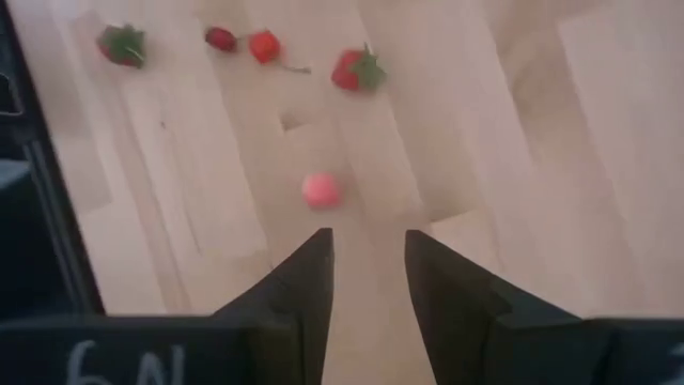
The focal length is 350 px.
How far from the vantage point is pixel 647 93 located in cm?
26.2

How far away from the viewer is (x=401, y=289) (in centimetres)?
29.5

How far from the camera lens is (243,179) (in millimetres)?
312

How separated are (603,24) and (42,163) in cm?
51.5

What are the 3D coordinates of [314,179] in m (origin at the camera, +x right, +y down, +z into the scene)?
(-0.021, -0.011, 0.279)

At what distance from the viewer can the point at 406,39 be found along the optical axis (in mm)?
287

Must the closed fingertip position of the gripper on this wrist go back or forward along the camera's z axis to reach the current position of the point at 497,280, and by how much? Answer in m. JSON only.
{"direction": "back", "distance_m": 0.039}

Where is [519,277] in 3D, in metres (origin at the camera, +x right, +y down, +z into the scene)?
(0.146, 0.069, 0.281)

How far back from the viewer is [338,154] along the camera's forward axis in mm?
299

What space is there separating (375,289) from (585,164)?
0.642ft

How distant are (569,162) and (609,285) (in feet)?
0.34

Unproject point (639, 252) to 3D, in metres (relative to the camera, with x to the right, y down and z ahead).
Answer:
(0.233, 0.047, 0.267)

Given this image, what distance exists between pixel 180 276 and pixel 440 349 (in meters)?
0.30

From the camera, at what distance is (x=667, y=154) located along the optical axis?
0.26 meters

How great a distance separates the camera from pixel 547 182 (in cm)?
27.5

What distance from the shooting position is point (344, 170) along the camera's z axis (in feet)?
0.98

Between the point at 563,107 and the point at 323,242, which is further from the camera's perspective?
the point at 563,107

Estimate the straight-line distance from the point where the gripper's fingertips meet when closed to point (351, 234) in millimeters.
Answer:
192

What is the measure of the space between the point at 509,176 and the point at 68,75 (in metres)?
0.42

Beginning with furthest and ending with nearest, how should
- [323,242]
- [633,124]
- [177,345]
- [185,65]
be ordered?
[185,65] → [633,124] → [323,242] → [177,345]

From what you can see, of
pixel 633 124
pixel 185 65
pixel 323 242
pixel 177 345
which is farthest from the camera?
pixel 185 65

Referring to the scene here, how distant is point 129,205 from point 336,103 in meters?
0.22

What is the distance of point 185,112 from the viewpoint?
0.32 m

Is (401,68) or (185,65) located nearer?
(401,68)

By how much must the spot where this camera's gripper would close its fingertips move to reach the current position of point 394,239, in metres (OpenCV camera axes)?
(0.036, 0.021, 0.185)

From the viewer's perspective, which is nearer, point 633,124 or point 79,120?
point 633,124

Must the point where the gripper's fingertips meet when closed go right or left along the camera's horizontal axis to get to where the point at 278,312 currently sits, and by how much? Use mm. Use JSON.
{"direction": "left", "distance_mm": 21}
